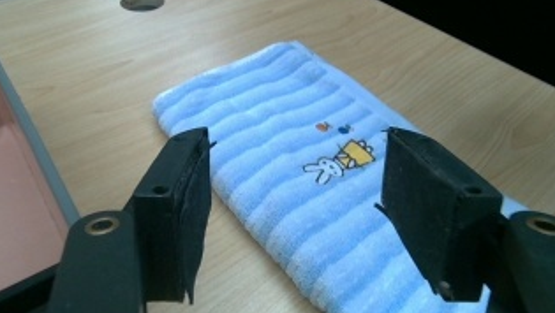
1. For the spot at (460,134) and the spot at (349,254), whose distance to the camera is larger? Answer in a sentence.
The spot at (460,134) lies farther out.
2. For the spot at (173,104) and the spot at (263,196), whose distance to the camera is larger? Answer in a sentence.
The spot at (173,104) lies farther out.
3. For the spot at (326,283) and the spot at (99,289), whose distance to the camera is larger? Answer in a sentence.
The spot at (326,283) lies farther out.
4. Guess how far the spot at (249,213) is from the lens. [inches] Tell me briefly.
Estimated at 9 inches.
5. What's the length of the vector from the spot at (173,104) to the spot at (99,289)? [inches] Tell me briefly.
Close to 10 inches.
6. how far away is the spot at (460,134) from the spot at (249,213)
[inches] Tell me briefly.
Looks like 8 inches.
